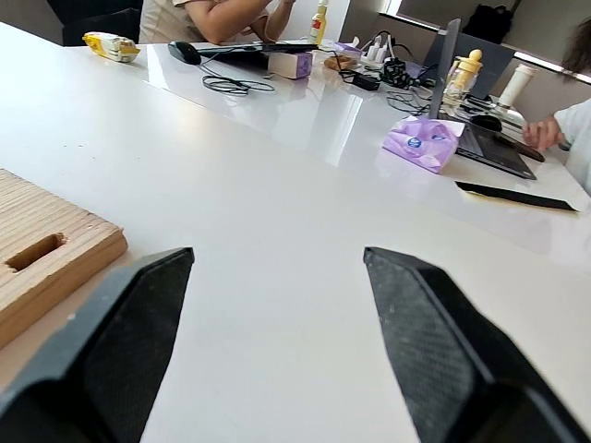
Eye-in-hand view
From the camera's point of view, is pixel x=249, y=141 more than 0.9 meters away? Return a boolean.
False
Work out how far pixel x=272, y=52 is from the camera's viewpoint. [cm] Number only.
77.1
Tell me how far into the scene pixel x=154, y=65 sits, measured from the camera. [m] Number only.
0.621
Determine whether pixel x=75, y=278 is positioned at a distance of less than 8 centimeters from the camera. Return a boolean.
False
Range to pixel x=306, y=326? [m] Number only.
0.224
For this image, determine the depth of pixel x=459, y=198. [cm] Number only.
46.2
